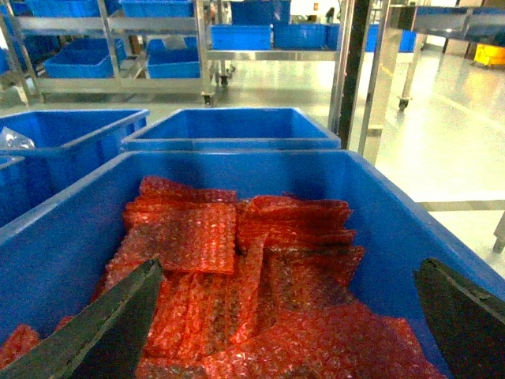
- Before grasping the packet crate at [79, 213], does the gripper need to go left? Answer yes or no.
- yes
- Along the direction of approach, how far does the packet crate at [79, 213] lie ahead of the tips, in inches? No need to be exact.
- approx. 7 in
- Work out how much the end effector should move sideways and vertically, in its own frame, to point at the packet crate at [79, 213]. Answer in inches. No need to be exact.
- left by 8 in, then down by 4 in
